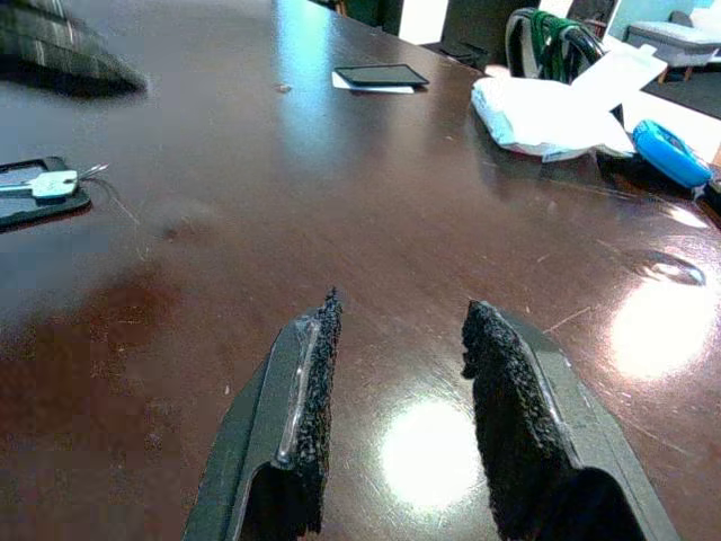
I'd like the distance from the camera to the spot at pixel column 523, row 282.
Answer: about 9 inches
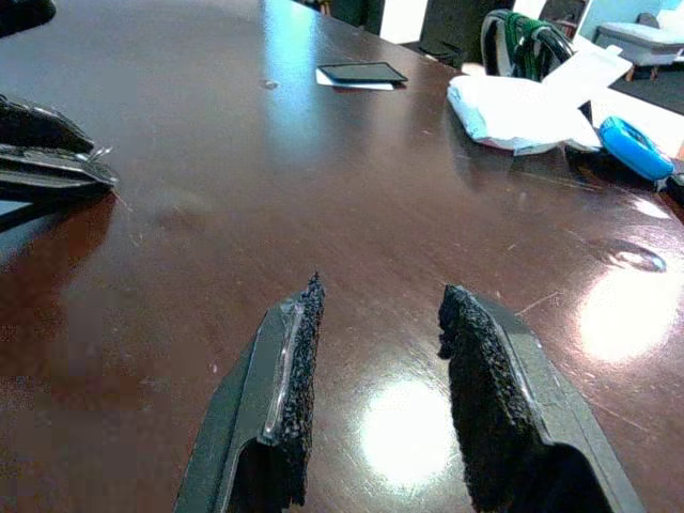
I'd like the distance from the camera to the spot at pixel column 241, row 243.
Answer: about 9 inches
